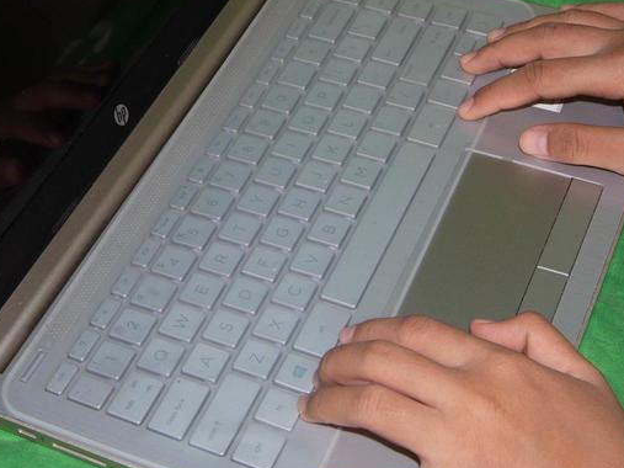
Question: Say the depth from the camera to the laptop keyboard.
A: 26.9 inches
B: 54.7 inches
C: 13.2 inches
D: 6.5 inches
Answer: A

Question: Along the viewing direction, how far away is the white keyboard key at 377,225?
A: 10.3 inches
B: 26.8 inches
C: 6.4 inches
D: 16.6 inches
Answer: B

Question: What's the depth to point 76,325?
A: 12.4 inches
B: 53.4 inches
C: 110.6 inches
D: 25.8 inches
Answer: D

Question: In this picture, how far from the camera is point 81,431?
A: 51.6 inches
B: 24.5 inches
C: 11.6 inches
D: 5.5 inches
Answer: B

